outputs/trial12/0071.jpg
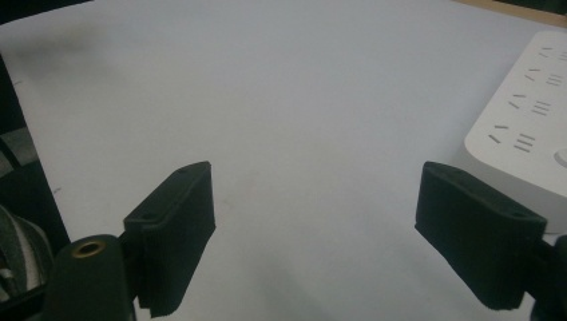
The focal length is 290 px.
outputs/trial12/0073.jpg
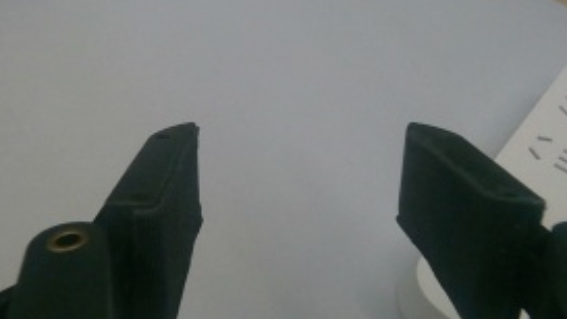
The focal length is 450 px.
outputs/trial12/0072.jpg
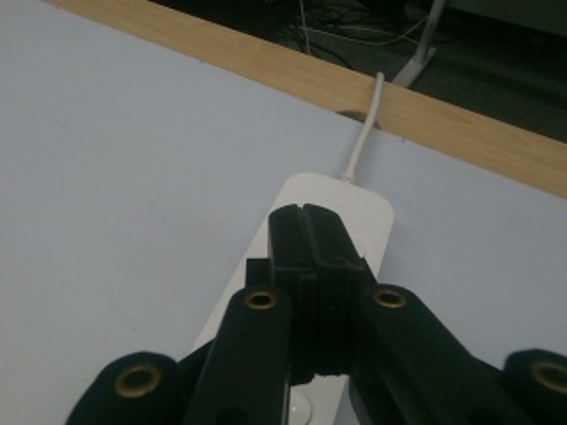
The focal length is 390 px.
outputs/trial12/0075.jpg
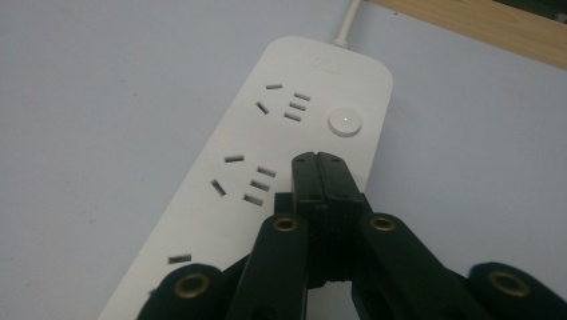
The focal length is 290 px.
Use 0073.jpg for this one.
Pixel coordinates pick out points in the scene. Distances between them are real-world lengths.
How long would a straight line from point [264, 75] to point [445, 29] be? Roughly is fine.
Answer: approximately 0.15 metres
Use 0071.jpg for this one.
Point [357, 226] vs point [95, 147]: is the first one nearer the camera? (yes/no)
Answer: yes
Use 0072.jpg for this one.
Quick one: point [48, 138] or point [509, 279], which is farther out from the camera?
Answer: point [48, 138]
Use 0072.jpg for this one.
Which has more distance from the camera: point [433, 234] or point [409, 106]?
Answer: point [409, 106]
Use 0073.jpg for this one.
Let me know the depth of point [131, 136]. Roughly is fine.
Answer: approximately 0.27 metres
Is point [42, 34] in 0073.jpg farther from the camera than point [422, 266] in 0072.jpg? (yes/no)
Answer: yes
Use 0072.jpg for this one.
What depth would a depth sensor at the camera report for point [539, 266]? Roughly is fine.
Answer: approximately 0.25 metres
